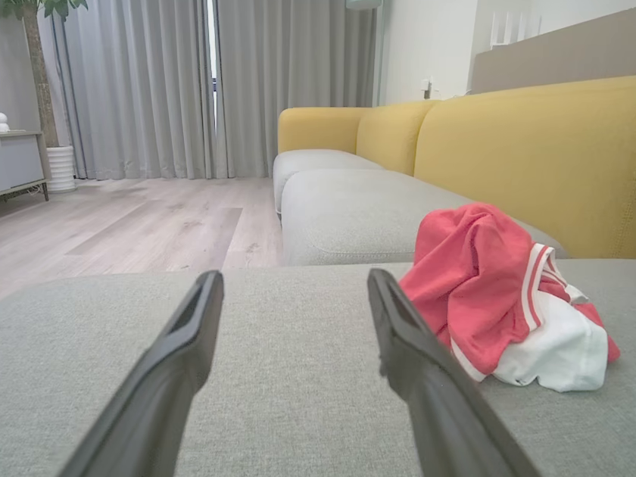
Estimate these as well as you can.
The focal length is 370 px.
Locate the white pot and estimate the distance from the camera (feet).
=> (60, 168), 9.3 feet
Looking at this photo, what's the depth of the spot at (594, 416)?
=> 0.9 feet
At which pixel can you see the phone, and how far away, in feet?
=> Phone not found
